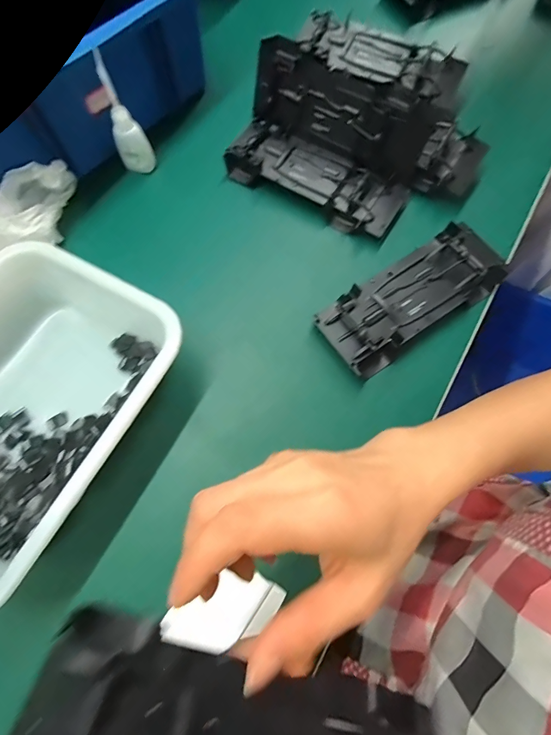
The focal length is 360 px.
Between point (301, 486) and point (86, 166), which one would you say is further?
point (86, 166)

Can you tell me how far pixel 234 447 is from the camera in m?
0.325

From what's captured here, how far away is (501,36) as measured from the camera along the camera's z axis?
56.3 cm

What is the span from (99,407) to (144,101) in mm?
340

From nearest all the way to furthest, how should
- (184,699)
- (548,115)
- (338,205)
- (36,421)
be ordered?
(184,699)
(36,421)
(338,205)
(548,115)

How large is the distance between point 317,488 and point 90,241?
38.0cm

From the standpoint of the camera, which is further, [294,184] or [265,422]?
[294,184]

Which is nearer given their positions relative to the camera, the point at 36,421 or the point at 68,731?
the point at 68,731

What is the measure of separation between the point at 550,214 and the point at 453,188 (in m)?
0.507

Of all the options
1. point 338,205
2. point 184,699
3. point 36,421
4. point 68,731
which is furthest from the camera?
point 338,205

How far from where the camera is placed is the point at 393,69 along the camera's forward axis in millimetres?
409

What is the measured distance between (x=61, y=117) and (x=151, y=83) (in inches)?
4.18

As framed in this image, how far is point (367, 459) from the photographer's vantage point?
0.612ft

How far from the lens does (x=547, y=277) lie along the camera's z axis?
0.839 m

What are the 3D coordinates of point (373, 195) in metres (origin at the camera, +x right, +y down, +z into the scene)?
(0.107, -0.188, 0.392)

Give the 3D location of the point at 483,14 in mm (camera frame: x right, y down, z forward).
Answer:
(320, -543, 553)

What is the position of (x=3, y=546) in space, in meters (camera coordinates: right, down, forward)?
(-0.209, 0.138, 0.276)

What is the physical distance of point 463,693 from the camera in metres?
0.208

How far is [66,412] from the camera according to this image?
32.0cm

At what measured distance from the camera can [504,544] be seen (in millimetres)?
259

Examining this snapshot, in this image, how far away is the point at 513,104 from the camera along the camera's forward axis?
25.10 inches

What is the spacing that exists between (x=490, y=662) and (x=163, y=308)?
0.315 m

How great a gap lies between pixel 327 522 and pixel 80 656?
10.7cm
